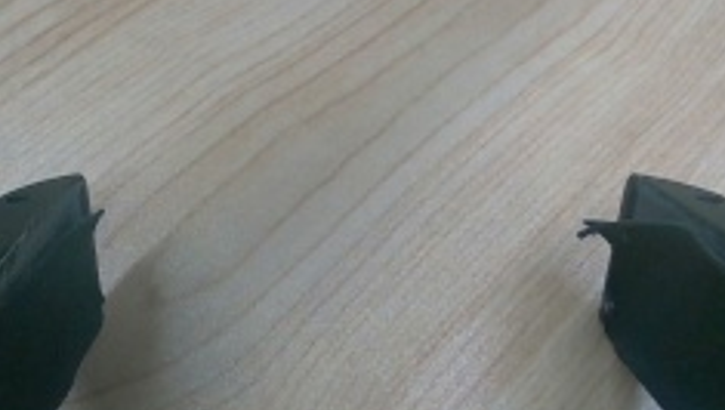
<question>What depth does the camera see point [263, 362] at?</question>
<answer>I'd estimate 10.2 centimetres.</answer>
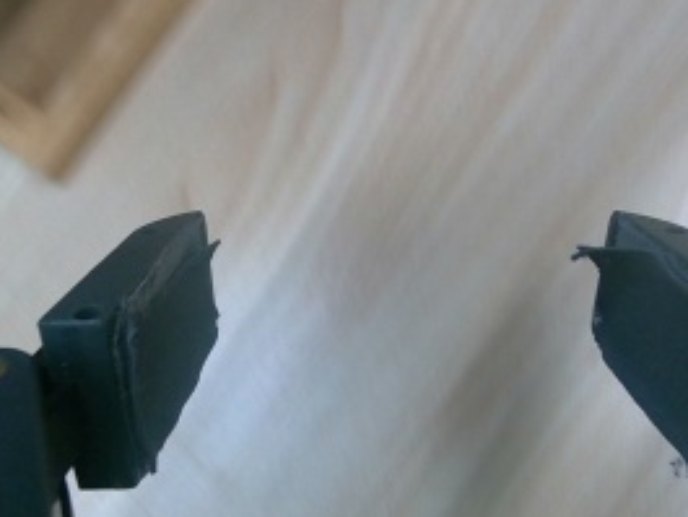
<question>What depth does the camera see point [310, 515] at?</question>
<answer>I'd estimate 15.7 centimetres.</answer>
